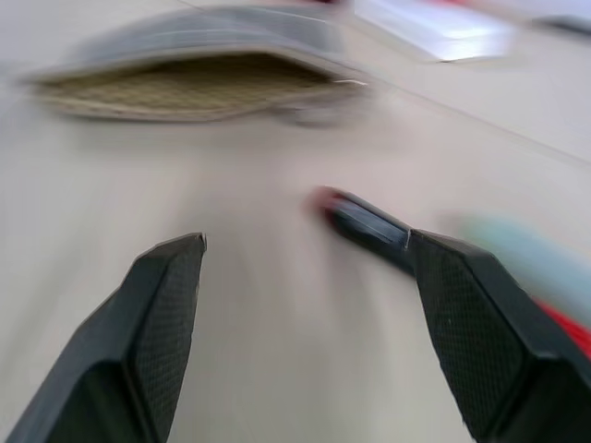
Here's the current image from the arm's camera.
Q: How far from the camera would you say the spot at (174, 369) is?
A: About 7 centimeters.
Q: Estimate the distance between the camera and the spot at (148, 303).
A: About 6 centimeters.
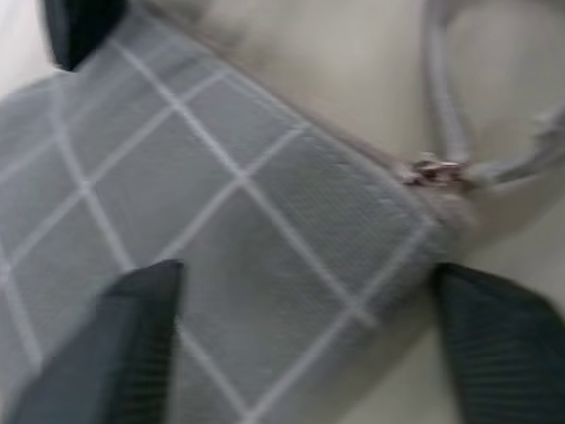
Q: How far from the camera would you say the spot at (174, 269) is?
A: About 9 centimeters.
Q: Estimate the distance between the camera and the spot at (454, 25).
A: About 12 centimeters.
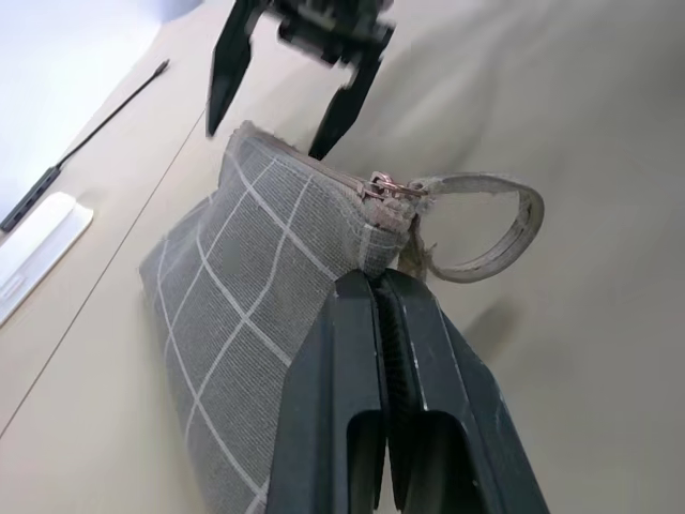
Q: How far from the camera would you say the spot at (309, 46) is?
A: About 22 centimeters.
Q: Estimate the distance between the camera and the spot at (420, 358).
A: About 6 centimeters.
